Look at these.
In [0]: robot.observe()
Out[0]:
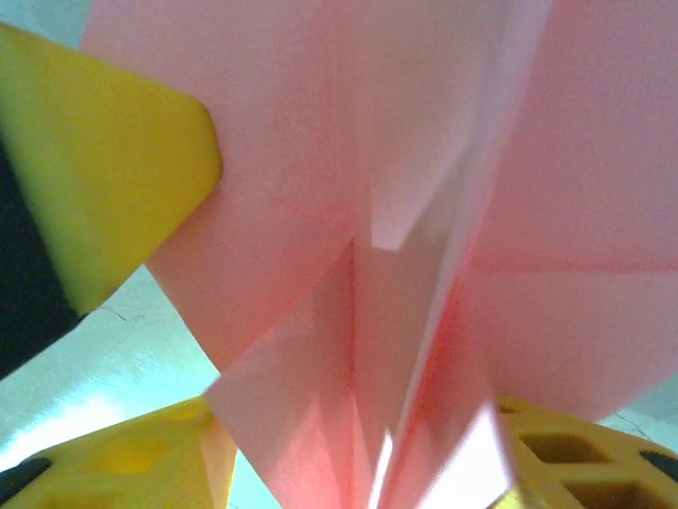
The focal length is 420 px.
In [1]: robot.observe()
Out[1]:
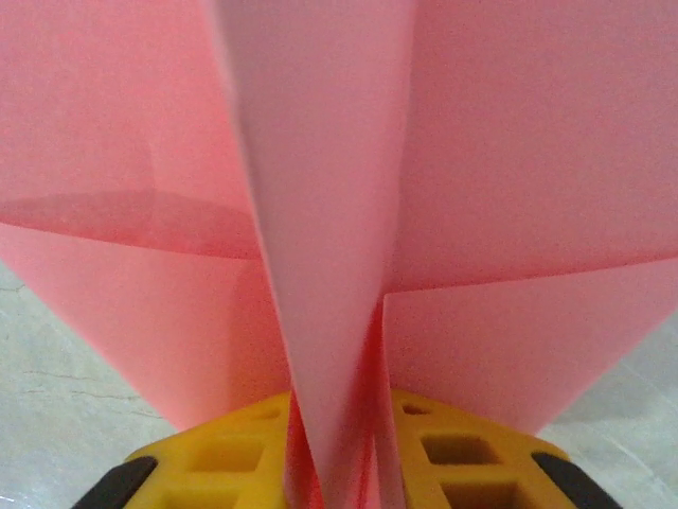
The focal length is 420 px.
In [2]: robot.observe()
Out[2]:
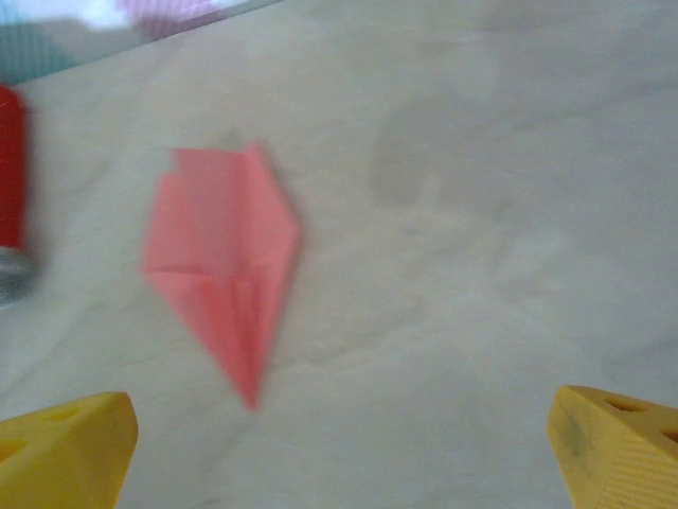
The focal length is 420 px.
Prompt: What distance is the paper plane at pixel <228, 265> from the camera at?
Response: approx. 32.2cm

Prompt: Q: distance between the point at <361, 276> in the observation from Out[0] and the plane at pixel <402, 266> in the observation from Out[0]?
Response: approx. 0.9cm

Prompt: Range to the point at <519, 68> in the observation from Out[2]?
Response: approx. 32.2cm

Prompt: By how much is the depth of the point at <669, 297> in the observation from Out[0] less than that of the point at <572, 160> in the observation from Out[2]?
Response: 22.0cm

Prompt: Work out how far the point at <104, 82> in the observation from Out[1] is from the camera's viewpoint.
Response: approx. 8.3cm

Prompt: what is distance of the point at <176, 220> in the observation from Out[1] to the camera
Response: approx. 9.2cm

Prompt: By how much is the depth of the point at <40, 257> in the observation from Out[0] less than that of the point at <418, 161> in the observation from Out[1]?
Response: 2.8cm

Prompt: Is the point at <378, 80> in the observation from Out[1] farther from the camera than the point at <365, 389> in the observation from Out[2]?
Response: no

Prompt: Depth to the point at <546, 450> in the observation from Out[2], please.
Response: approx. 25.2cm

